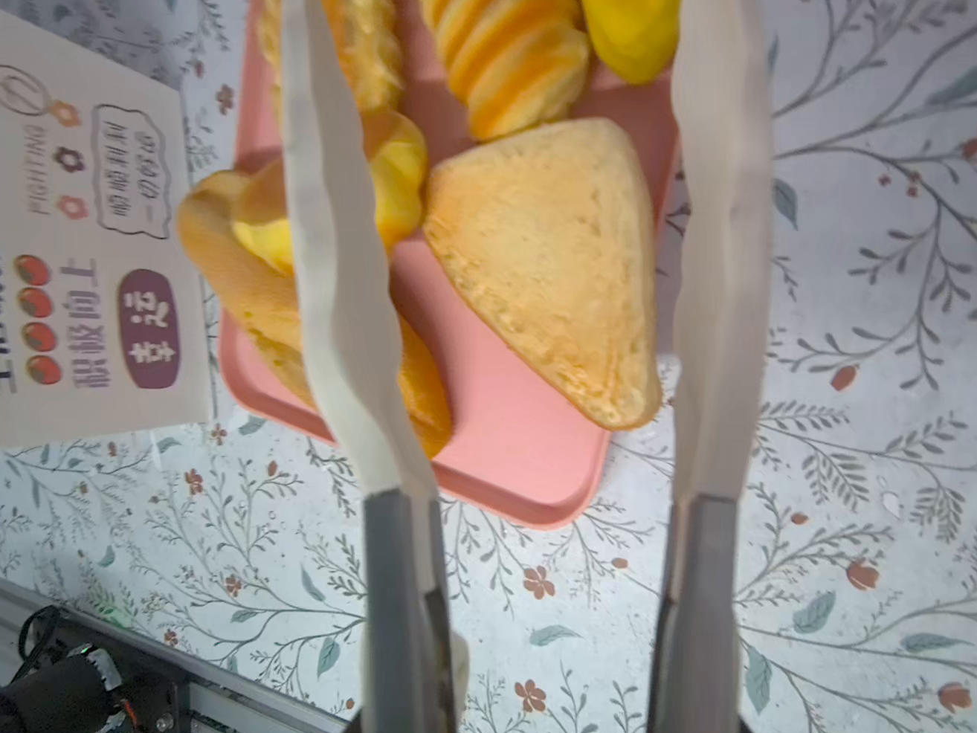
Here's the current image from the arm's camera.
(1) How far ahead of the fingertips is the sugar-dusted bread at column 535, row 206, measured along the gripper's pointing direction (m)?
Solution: 0.155
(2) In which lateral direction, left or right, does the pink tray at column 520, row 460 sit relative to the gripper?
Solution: left
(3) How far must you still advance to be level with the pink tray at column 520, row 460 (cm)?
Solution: 16.4
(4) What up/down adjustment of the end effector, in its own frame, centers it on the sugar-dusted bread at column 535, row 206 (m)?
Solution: up by 0.063
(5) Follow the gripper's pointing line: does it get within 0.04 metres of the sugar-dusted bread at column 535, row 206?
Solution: no
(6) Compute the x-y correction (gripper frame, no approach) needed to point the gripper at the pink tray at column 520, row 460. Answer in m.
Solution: left by 0.012, down by 0.058
